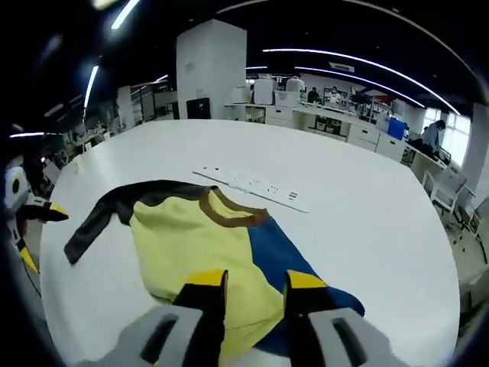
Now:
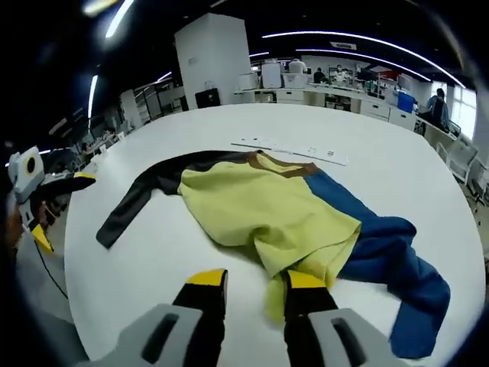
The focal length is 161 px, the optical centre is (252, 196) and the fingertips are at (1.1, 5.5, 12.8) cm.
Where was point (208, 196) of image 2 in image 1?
[151, 237]
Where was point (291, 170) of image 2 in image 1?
[239, 216]
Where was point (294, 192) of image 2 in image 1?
[231, 248]
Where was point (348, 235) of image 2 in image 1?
[270, 314]
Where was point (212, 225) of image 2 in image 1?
[149, 271]
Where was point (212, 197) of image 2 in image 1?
[154, 239]
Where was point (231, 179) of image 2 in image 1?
[172, 223]
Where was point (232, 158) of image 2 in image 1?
[186, 192]
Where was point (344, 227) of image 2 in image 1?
[268, 304]
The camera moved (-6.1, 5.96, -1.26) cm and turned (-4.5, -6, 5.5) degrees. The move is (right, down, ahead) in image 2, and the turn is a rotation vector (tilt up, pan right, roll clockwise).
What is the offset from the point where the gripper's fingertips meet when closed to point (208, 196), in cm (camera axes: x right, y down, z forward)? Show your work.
Match in image 1: (151, 237)
Lens distortion: too large to triangulate
Depth ≈ 24.8 cm
Right of the camera ≈ -7.1 cm
Down from the camera ≈ 0.1 cm
Offset = (right, down, depth) − fingertips = (-7.1, 0.1, 24.8) − (1.1, 5.5, 12.8) = (-8.2, -5.4, 12.0) cm
Between the fingers? no
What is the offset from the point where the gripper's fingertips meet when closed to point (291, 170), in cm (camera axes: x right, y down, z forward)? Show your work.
Match in image 1: (239, 216)
Lens distortion: small
Corrected for the turn = (239, 216) rotated by (4.5, 6, -5.5) degrees = (257, 204)
Shift in x = 257 − 291 = -34 px
Pixels from centre = 257 − 252 = 5 px
Depth = (focal length × move right − pixels from centre × move ahead) / shift = (161 × (-6.1) − 5 × (-1.26)) / (-34) = (-982.1 − (-6.3)) / (-34) = -975.8 / (-34) = 28.7 cm
Right of the camera ≈ 7.1 cm
Down from the camera ≈ -4.8 cm
Offset = (right, down, depth) − fingertips = (7.1, -4.8, 28.7) − (1.1, 5.5, 12.8) = (6.0, -10.3, 15.9) cm
Between the fingers? no
